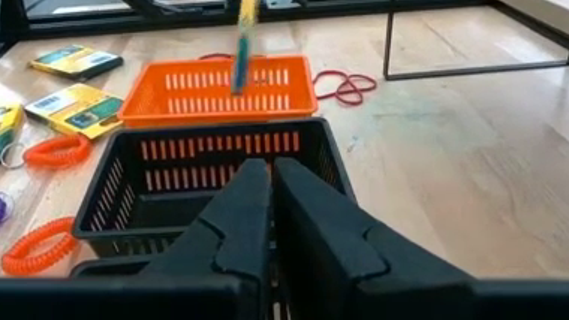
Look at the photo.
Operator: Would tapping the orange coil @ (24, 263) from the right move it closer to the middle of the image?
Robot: no
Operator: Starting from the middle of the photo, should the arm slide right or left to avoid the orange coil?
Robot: right
